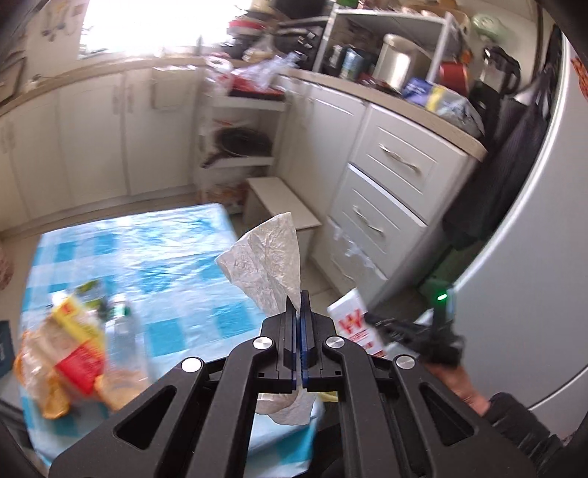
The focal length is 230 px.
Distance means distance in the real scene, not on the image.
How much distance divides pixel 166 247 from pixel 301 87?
83.4 cm

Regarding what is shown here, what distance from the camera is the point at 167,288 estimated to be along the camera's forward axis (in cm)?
34.2

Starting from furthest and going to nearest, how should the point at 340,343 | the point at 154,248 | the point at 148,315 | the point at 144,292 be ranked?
the point at 154,248 > the point at 144,292 > the point at 148,315 > the point at 340,343

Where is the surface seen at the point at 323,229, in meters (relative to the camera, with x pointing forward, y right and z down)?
(0.898, 0.117, -0.040)

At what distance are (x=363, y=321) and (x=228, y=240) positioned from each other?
12.04 inches

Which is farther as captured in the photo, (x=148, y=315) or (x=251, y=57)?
(x=251, y=57)

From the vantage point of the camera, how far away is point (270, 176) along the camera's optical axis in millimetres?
1146

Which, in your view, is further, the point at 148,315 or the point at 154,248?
the point at 154,248

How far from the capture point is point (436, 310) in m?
0.240

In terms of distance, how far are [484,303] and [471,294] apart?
0.119ft

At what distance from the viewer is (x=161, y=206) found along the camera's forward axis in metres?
1.081

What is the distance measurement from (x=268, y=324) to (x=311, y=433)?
10.23 inches

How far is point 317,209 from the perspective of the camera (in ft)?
2.995

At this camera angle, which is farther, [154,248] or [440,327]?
[154,248]

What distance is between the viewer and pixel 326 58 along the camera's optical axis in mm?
888

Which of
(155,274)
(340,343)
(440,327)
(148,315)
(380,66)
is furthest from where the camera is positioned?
(380,66)

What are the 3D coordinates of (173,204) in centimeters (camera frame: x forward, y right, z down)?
(111.0, -65.4, -18.5)

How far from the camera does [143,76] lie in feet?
2.088

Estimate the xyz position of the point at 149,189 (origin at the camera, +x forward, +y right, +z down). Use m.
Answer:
(1.037, -0.782, -0.271)

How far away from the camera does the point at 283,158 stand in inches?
41.12

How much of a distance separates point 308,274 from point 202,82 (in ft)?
3.319

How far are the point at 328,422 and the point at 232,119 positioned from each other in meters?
1.219

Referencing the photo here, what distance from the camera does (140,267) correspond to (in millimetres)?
353
